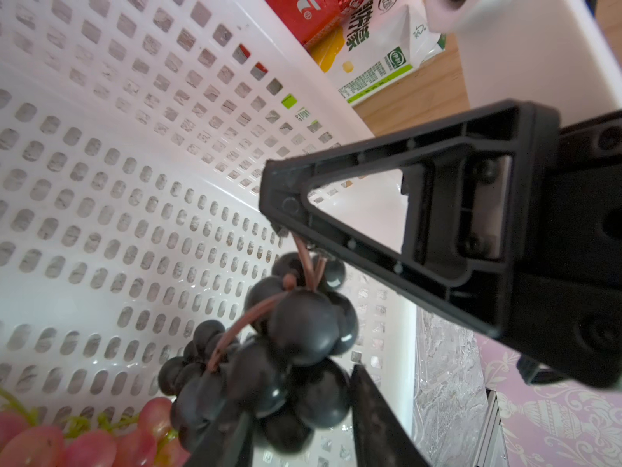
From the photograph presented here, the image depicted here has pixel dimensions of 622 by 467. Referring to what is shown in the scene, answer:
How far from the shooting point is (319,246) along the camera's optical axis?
0.09m

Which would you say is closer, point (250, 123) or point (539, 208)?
point (539, 208)

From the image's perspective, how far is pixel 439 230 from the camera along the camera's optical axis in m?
0.09

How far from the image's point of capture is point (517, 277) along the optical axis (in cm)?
7.5

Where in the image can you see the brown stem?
[304,262]

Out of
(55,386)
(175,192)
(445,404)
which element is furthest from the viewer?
(445,404)

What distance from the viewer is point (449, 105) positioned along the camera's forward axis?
24.1 cm

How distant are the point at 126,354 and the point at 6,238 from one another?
7.8 centimetres

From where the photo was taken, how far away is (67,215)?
13.5 cm

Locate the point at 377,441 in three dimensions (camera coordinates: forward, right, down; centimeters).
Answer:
(6.5, 1.6, 4.7)

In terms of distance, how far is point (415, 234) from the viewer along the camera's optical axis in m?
0.10

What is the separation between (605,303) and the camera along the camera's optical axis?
0.194 ft

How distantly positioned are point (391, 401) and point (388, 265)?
0.396 ft

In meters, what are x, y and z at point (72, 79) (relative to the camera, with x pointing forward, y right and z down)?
(0.133, -0.124, -0.075)

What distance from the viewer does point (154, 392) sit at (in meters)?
0.15

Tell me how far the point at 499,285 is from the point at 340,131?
0.380 feet

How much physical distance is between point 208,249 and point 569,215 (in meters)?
0.18

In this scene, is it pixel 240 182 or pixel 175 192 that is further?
pixel 240 182
